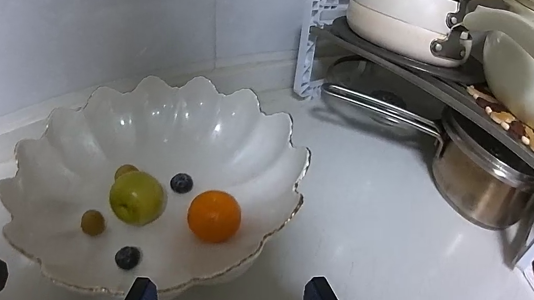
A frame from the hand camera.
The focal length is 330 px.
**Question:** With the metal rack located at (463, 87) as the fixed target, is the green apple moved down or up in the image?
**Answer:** up

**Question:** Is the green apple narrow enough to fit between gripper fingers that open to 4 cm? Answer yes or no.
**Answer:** no

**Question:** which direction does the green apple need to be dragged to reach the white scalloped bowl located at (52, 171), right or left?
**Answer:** left

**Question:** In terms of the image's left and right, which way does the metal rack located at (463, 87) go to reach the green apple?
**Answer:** left

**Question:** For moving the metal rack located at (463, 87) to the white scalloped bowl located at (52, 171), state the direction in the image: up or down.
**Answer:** down

